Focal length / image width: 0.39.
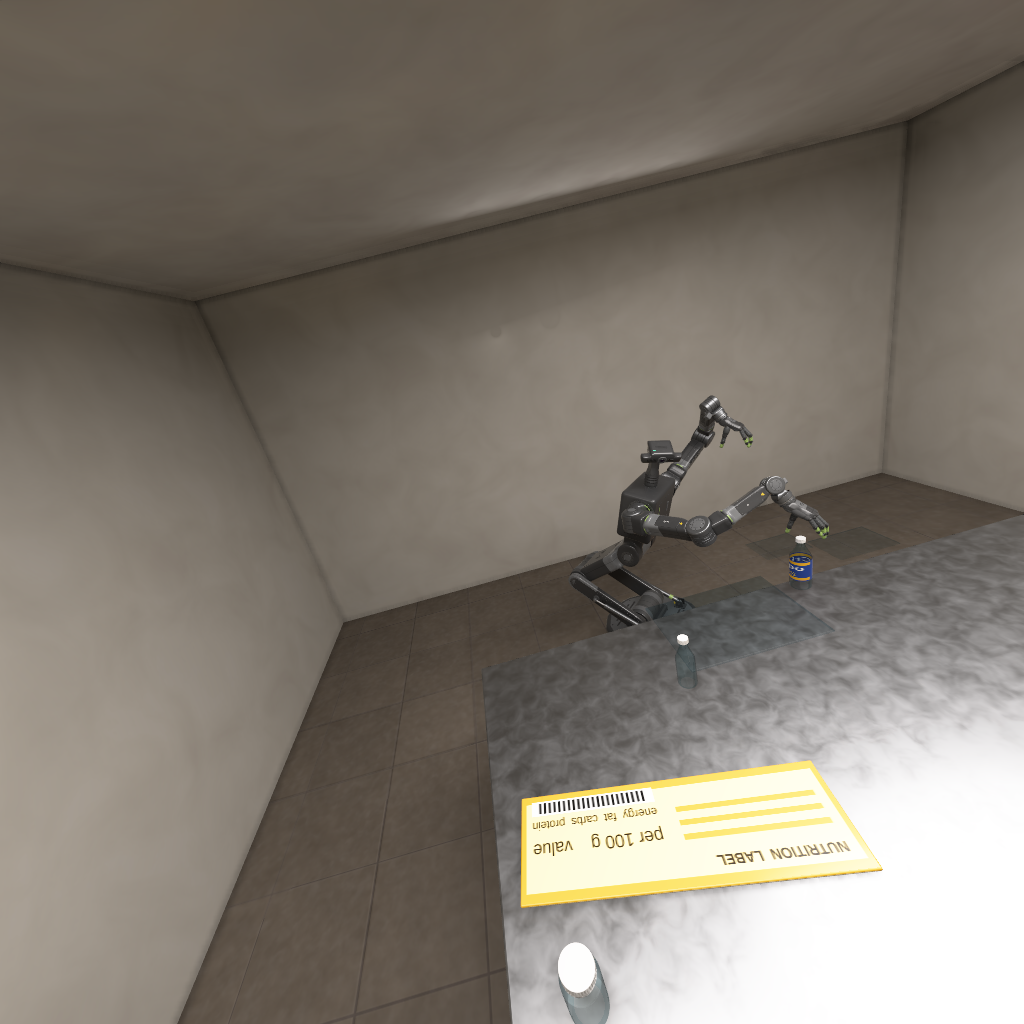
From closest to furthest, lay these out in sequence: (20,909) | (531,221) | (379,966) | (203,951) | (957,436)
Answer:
1. (20,909)
2. (379,966)
3. (203,951)
4. (531,221)
5. (957,436)

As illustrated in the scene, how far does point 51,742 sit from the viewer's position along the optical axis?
4.430 ft

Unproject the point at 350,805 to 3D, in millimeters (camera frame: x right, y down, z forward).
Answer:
(-780, 1418, 2100)

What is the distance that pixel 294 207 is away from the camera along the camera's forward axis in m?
1.792

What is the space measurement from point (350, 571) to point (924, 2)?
4087 mm

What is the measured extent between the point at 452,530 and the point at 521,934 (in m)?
2.786

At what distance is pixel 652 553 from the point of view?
3.540 meters

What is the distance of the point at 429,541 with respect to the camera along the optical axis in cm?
355.9

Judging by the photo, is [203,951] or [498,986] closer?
[498,986]

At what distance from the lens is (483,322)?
304.7 centimetres

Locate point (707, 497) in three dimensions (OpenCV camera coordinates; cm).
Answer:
(167.9, -12.5, 373.3)

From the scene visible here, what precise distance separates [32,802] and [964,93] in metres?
5.489

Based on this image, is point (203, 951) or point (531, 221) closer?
point (203, 951)

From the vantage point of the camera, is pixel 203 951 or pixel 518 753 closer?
pixel 518 753

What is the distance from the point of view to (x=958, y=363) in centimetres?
303.8

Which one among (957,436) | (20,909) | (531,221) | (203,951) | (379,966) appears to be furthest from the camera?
(957,436)

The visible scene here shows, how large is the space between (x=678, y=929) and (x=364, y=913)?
139.6cm

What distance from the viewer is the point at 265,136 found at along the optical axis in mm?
1263

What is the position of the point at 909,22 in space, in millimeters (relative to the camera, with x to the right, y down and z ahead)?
(1452, -1789, 1588)

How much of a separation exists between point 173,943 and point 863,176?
553.0cm

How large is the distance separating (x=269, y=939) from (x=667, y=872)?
1.684 m

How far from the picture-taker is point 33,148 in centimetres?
106.7

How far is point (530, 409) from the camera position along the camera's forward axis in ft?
10.805
